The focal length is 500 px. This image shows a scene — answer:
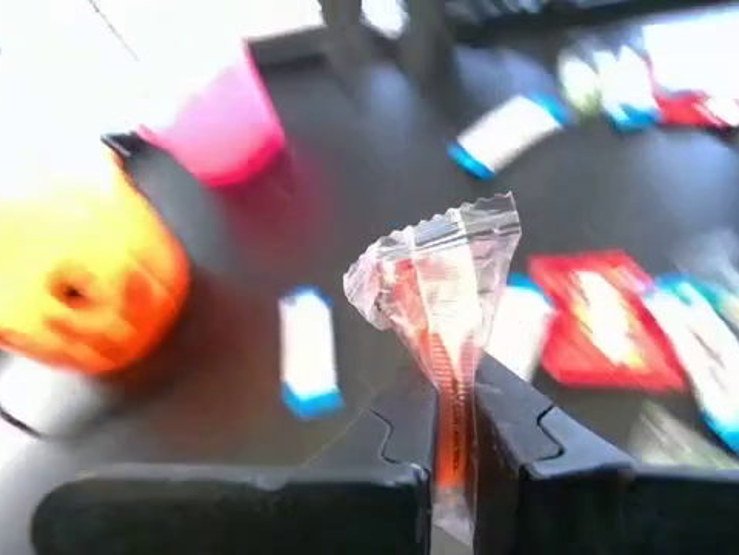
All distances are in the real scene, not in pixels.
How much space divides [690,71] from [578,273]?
0.706ft

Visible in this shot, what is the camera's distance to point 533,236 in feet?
1.168

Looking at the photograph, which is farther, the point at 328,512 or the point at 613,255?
the point at 613,255

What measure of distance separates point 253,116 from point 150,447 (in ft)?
1.091

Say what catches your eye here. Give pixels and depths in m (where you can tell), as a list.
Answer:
- red packet [602, 318]: 0.289 m
- clear crinkled sweet [436, 293]
- dark table [234, 449]: 0.341 m

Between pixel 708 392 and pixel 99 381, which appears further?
pixel 99 381

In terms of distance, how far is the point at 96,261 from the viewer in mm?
354

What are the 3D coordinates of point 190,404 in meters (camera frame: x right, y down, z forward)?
(-0.136, 0.097, 0.379)

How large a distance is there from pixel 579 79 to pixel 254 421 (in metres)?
0.390

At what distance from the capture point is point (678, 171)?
13.64 inches

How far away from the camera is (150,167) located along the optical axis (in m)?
0.624

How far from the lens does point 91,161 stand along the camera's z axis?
0.399 meters

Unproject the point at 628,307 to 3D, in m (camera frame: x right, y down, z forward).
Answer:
(0.152, 0.018, 0.288)

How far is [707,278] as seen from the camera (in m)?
0.286

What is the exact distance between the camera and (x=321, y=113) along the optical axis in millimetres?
557

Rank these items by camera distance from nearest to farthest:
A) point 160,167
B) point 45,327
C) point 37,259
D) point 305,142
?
point 37,259 → point 45,327 → point 305,142 → point 160,167

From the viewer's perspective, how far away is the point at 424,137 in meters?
0.468

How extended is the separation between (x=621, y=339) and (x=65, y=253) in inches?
13.97
